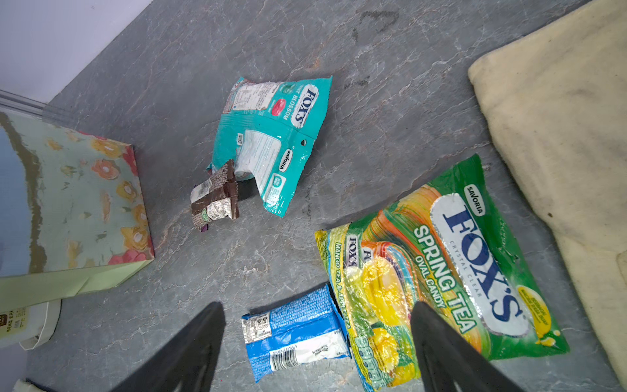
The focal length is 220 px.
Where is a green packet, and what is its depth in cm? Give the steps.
Position in the image: (434, 251)
Edge pixels: (348, 335), (522, 253)
Span in pixels = √((522 - 348)² + (335 - 253)²) = 192 px
Real span ≈ 14.0 cm
Depth = focal length × real span / span in pixels = 220 × 14.0 / 192 = 16.0 cm
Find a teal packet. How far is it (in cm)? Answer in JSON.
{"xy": [273, 115], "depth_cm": 21.3}
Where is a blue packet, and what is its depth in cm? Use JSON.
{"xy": [297, 334], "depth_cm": 21.6}
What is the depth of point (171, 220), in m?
0.34
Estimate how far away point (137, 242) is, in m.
0.33
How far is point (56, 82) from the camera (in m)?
0.58
